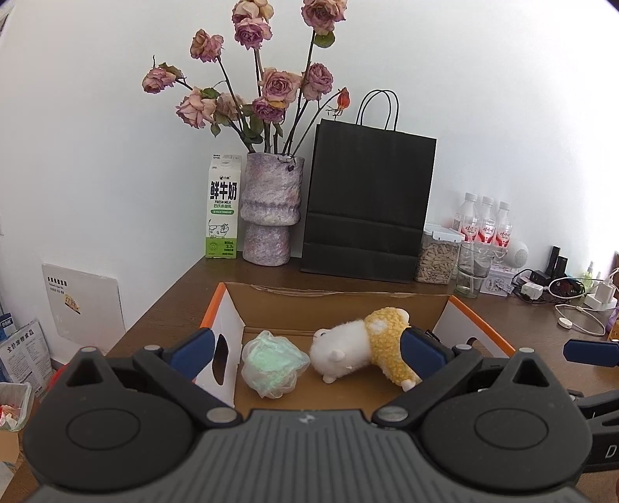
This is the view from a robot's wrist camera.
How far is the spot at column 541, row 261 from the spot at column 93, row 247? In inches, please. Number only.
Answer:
57.3
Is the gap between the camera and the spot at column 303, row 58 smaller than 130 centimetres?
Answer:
yes
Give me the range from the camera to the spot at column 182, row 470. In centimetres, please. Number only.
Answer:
3.8
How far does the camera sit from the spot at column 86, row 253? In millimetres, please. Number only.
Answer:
757
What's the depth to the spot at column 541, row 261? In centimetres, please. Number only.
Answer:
73.3
